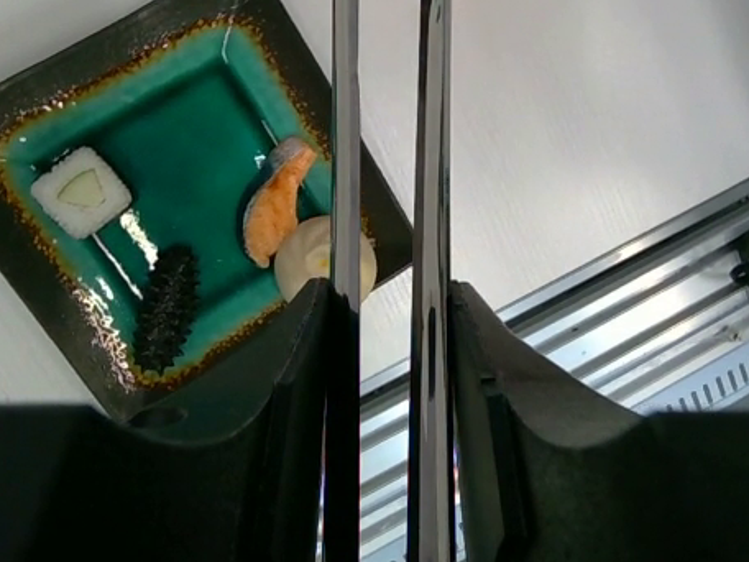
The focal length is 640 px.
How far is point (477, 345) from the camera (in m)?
0.101
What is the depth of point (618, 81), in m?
0.439
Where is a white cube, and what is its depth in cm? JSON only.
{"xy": [82, 191], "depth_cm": 34.0}
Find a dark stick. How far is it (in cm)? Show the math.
Location: (168, 306)
Opposite edges: (154, 372), (182, 244)
Apparent size = sqrt((182 - 154)^2 + (372 - 244)^2) = 131 px
Actual size ≈ 7.4 cm
Distance from the camera = focal length * actual size / apparent size = 640 * 7.4 / 131 = 36.2 cm
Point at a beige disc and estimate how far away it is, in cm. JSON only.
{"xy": [306, 257], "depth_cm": 35.8}
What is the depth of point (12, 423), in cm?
3.4
